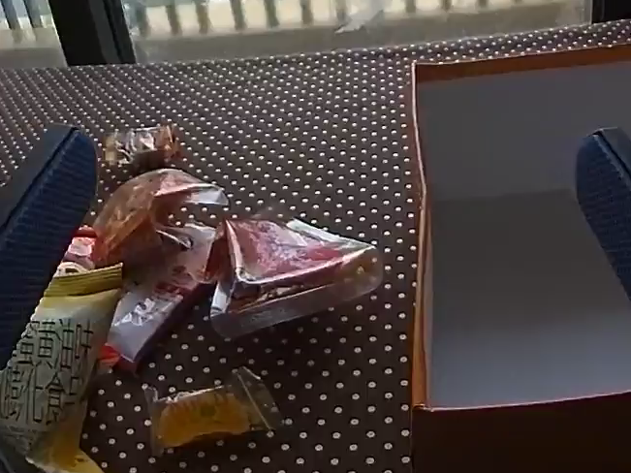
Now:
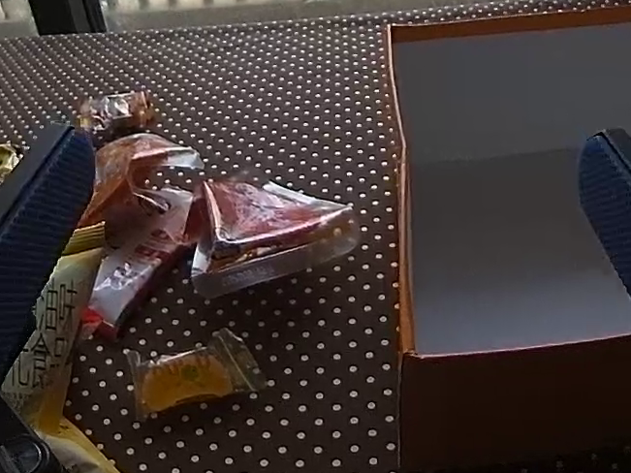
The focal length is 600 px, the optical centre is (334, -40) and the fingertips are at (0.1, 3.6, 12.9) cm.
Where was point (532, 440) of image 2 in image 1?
out of view
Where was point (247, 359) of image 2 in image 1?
[265, 397]
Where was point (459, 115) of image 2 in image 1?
[484, 153]
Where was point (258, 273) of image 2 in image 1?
[278, 313]
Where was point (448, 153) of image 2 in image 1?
[471, 192]
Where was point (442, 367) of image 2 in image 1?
[456, 419]
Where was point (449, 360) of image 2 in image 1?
[463, 412]
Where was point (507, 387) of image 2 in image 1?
[519, 443]
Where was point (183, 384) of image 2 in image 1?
[200, 421]
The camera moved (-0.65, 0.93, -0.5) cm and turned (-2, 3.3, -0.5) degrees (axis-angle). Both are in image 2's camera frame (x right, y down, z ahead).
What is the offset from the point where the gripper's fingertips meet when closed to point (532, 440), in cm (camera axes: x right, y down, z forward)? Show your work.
Match in image 1: out of view, so can't triangulate
Depth ≈ 16.7 cm
Right of the camera ≈ 7.7 cm
Down from the camera ≈ 18.6 cm
Offset = (right, down, depth) − fingertips = (7.7, 18.6, 16.7) − (0.1, 3.6, 12.9) = (7.6, 15.0, 3.8) cm
Between the fingers? no
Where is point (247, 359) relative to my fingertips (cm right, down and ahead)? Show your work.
Match in image 1: (265, 397)
Lens distortion: large, but it mostly cancels out here
Corrected for the turn = (265, 397) rotated by (2, -3.3, 0.5) degrees = (228, 368)
Shift in x = 228 − 247 = -19 px
Pixels from centre = 228 − 334 = -106 px
Depth = (focal length × move right − pixels from centre × move ahead) ÷ shift = (600 × (-0.65) − (-106) × (-0.5)) ÷ (-19) = (-390 − 53) ÷ (-19) = -443 ÷ (-19) = 23.3 cm
Right of the camera ≈ -4.1 cm
Down from the camera ≈ 18.6 cm
Offset = (right, down, depth) − fingertips = (-4.1, 18.6, 23.3) − (0.1, 3.6, 12.9) = (-4.2, 15.0, 10.4) cm
Between the fingers? no
